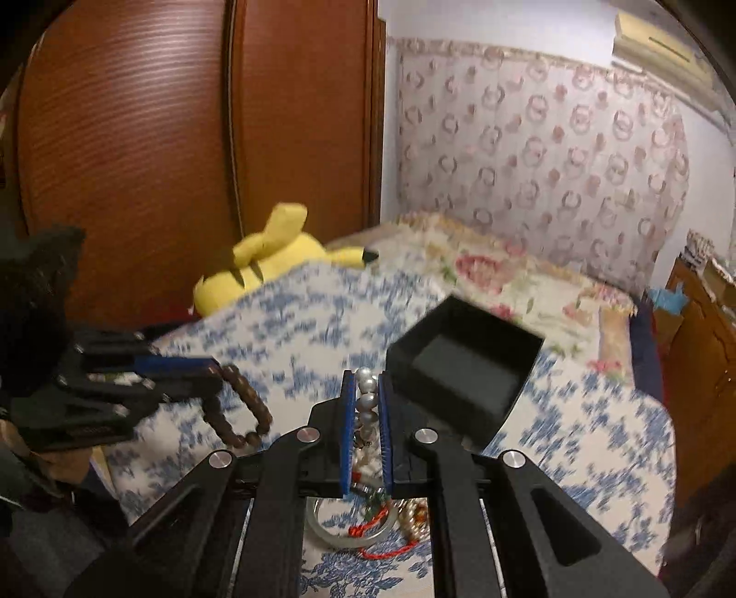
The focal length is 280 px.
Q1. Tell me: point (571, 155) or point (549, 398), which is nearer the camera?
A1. point (549, 398)

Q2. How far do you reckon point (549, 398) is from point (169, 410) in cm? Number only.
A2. 44.4

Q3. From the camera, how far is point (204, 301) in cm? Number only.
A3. 61.8

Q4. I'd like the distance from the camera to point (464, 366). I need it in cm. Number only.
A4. 31.8

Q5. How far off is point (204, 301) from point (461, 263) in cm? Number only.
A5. 98.3

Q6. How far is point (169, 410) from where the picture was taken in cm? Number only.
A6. 25.8

